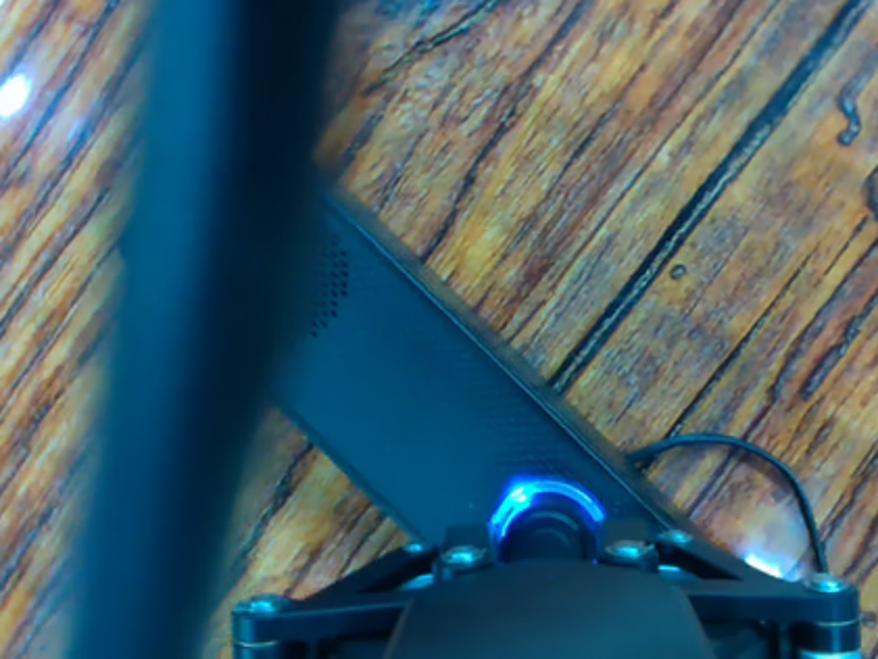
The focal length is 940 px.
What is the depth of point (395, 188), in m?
0.347
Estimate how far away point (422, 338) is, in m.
0.285
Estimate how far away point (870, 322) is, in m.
0.344
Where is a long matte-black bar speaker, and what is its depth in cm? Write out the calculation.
Location: (430, 411)
Opposite edges: (374, 498), (514, 352)
Size in the image = sqrt((514 - 374)**2 + (498 - 352)**2) = 202 px
Real size ~ 6.2 cm
Depth = focal length * real size / size in the image = 940 * 6.2 / 202 = 28.9 cm
